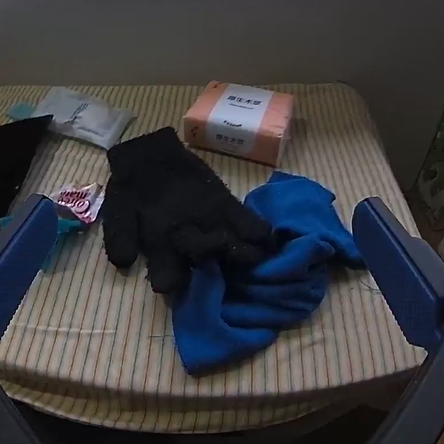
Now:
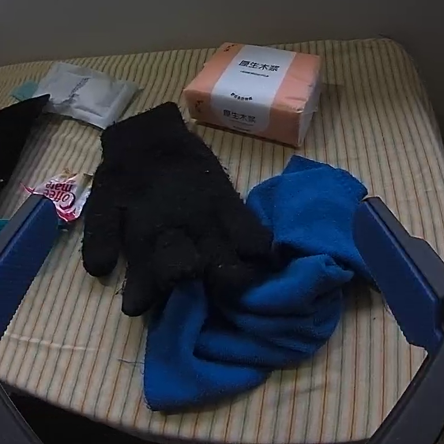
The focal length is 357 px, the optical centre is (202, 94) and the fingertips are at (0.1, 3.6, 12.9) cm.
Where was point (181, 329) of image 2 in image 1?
[205, 302]
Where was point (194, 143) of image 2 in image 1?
[194, 160]
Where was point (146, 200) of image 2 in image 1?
[159, 204]
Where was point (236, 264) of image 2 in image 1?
[246, 246]
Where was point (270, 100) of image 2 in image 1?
[256, 127]
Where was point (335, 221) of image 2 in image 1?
[317, 215]
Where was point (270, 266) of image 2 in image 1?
[269, 249]
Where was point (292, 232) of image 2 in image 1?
[285, 221]
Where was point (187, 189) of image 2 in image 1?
[194, 195]
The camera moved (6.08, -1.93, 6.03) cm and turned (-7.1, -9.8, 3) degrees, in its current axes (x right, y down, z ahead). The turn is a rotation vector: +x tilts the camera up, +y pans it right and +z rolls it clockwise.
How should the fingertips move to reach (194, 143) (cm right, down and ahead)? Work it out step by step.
In image 1: (194, 160)
Lens distortion: small
With the camera's turn undone = (194, 160) rotated by (7.1, 9.8, -3) degrees = (257, 114)
Shift in x = 257 − 194 = 63 px
Pixels from centre = 257 − 202 = 55 px
Depth = (focal length × move right − pixels from centre × move ahead) / shift = (357 × 6.08 − 55 × 6.03) / 63 = (2170.56 − 331.65) / 63 = 1838.91 / 63 = 29.2 cm
Right of the camera = (x − centre x) × depth / focal length = (194 − 202) × 29.2 / 357 = -0.7 cm
Down from the camera = (y − centre y) × depth / focal length = (143 − 94) × 29.2 / 357 = 4.0 cm
From the fingertips = (right, down, depth) − fingertips = (-0.7, 4.0, 29.2) − (0.1, 3.6, 12.9) = (-0.8, 0.4, 16.3) cm
Between the fingers? no
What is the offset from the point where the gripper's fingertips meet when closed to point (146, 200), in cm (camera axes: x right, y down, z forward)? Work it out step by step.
In image 1: (159, 204)
Lens distortion: small
With the camera's turn undone = (159, 204) rotated by (7.1, 9.8, -3) degrees = (225, 157)
Shift in x = 225 − 146 = 79 px
Pixels from centre = 225 − 202 = 23 px
Depth = (focal length × move right − pixels from centre × move ahead) / shift = (357 × 6.08 − 23 × 6.03) / 79 = (2170.56 − 138.69) / 79 = 2031.87 / 79 = 25.7 cm
Right of the camera ≈ -4.2 cm
Down from the camera ≈ 8.0 cm
From the fingertips = (right, down, depth) − fingertips = (-4.2, 8.0, 25.7) − (0.1, 3.6, 12.9) = (-4.3, 4.4, 12.8) cm
Between the fingers? no
